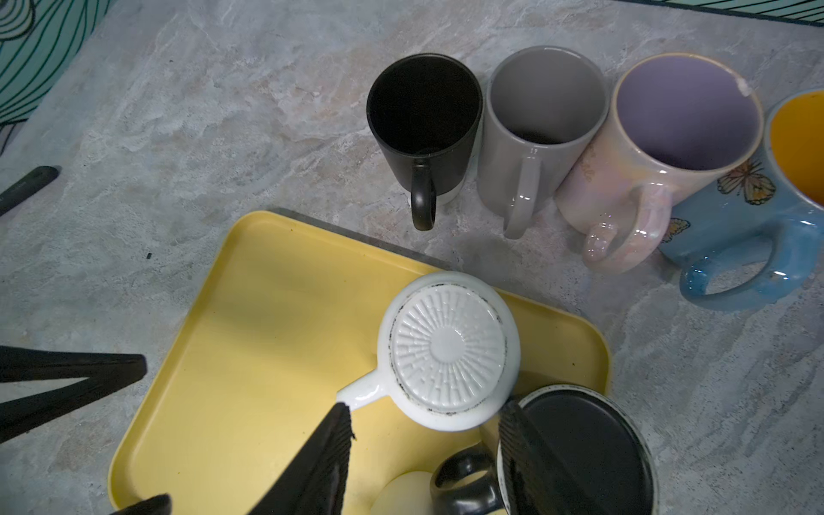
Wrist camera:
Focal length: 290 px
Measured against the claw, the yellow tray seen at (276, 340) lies left.
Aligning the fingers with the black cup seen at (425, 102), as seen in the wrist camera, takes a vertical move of eight centimetres up.
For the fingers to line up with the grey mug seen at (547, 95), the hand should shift ten centimetres right.
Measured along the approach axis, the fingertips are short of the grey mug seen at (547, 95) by nineteen centimetres.
